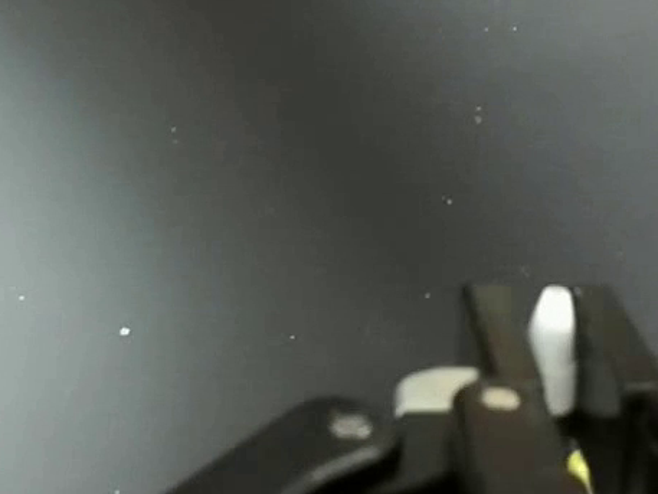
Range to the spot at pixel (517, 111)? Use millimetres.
Its depth is about 380 mm.
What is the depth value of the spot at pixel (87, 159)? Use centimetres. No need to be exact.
Approximately 37 cm.
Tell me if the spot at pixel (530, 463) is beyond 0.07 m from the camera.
Yes
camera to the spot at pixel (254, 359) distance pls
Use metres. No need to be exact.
0.34 m or so.
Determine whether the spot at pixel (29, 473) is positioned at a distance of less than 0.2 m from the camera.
No
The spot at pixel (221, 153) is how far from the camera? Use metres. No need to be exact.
Depth: 0.37 m.
